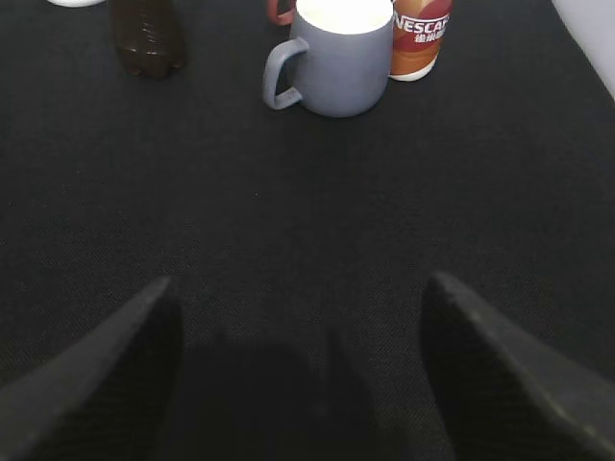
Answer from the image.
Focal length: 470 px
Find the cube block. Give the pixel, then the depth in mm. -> The camera can't see the cube block from here.
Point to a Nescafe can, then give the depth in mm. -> <419, 39>, 396 mm
